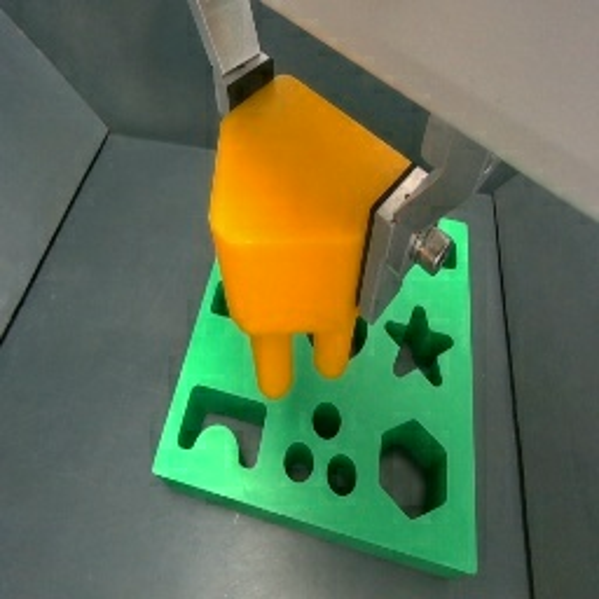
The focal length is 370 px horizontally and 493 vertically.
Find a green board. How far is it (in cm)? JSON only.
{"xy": [377, 459], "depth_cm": 26.5}
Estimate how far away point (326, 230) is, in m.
0.12
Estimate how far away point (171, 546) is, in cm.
28.9
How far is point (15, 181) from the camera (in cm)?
39.9
